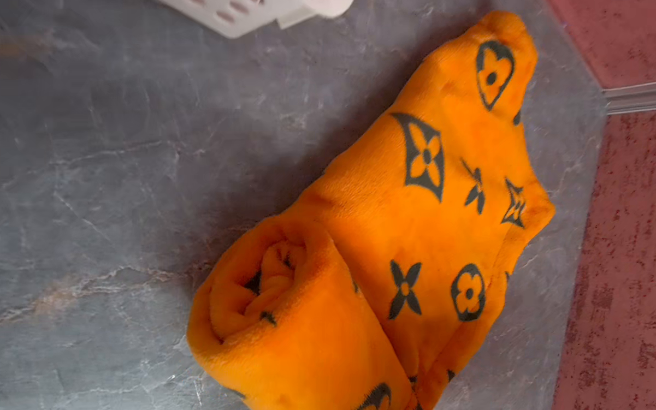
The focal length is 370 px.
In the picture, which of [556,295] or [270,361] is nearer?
[270,361]

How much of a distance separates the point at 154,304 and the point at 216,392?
66 millimetres

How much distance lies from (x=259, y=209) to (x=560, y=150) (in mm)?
480

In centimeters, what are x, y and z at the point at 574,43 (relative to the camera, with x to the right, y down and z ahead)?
(37.9, -22.9, 57.1)

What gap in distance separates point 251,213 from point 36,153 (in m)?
0.10

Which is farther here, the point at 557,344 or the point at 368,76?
the point at 557,344

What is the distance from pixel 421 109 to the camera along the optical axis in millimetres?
282

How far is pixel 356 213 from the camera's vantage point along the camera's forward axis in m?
0.23

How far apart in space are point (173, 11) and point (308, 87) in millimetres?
85

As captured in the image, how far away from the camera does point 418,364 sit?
30.6 cm

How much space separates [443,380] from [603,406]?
0.49m

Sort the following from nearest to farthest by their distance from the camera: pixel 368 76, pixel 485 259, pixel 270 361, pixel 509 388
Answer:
pixel 270 361 < pixel 368 76 < pixel 485 259 < pixel 509 388

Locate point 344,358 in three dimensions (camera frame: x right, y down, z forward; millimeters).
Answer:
(9, 74, 181)

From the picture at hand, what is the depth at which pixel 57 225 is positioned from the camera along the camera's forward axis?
0.17 meters

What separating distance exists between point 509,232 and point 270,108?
0.31m

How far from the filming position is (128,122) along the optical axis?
0.19 m

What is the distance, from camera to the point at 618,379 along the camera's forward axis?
1.911 feet

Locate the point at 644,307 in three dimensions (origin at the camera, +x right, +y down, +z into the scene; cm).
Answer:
(53.4, 16.3, 57.8)

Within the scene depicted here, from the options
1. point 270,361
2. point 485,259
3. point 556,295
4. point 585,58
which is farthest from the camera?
point 585,58

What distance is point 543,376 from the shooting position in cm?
55.5

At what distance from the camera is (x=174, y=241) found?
202mm

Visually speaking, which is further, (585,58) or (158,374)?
(585,58)

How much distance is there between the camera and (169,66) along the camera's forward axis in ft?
0.65
